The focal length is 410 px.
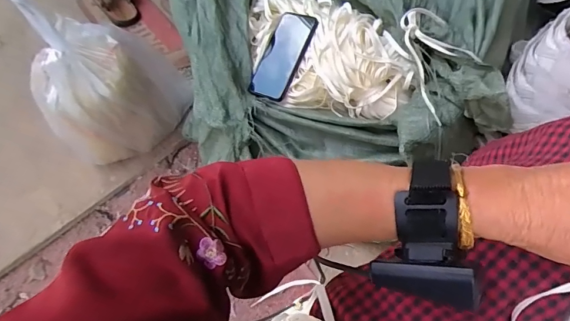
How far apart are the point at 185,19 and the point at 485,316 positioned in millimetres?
703

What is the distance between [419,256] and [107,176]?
31.50 inches

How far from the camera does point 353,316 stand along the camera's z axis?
337mm

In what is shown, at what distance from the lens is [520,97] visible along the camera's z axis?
60.4 cm

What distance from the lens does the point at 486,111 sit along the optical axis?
537 millimetres

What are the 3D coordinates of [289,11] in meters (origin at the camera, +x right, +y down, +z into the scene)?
(0.009, -0.272, 0.764)

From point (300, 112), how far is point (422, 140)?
21.4 cm

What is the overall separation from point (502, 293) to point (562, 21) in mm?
480

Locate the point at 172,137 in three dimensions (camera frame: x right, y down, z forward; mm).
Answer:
(-250, -50, 949)

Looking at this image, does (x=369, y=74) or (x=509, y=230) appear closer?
(x=509, y=230)

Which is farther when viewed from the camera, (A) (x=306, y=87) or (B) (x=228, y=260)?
(A) (x=306, y=87)

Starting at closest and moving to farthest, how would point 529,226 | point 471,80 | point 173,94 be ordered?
point 529,226, point 471,80, point 173,94

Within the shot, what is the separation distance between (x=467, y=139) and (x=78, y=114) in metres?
0.75

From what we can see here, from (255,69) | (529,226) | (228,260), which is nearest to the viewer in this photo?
(529,226)

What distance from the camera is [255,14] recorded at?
788mm

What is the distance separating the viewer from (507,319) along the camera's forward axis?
29.4cm

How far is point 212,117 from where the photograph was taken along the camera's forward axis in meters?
0.73

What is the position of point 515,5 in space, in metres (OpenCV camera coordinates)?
(0.376, -0.253, 0.656)

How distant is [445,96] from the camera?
0.59 meters

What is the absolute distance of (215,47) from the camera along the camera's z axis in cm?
72.9

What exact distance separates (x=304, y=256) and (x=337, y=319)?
4.52 inches

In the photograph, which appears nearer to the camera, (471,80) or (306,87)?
(471,80)

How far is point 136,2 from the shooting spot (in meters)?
1.26
